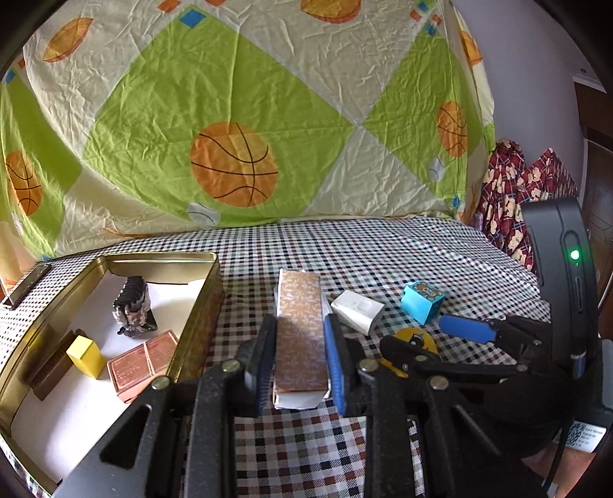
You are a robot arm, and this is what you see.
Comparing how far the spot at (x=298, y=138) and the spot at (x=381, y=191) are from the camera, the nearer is the spot at (x=298, y=138).
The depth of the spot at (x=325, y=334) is 11.2 cm.
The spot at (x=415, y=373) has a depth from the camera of 9.9 cm.
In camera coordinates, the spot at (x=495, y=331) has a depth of 12.6 cm.
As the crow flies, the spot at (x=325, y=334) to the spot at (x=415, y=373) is 5.2 cm.
